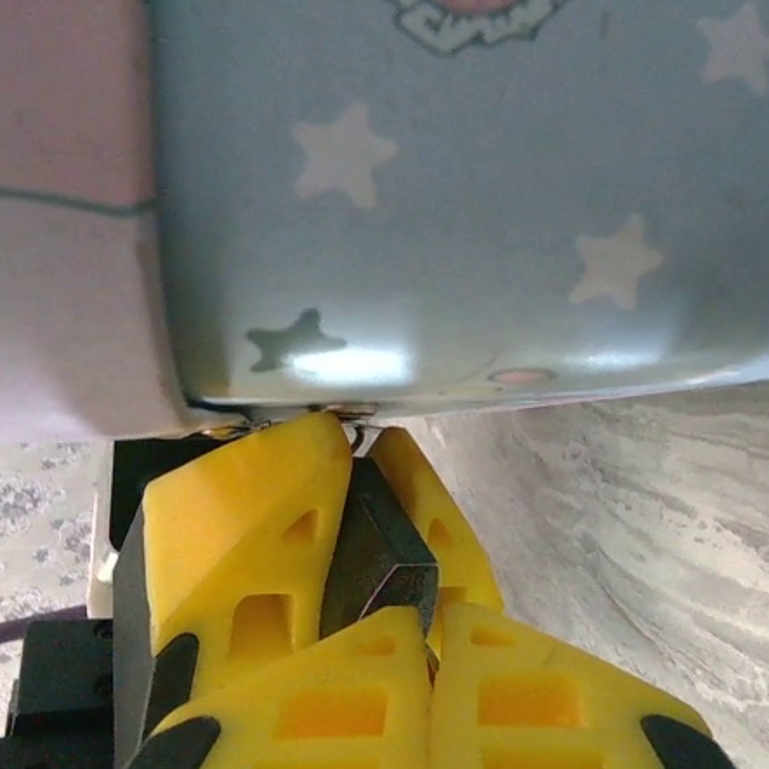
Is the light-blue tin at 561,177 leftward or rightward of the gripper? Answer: Right
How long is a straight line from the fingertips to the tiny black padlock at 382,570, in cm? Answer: Approximately 1.2 cm
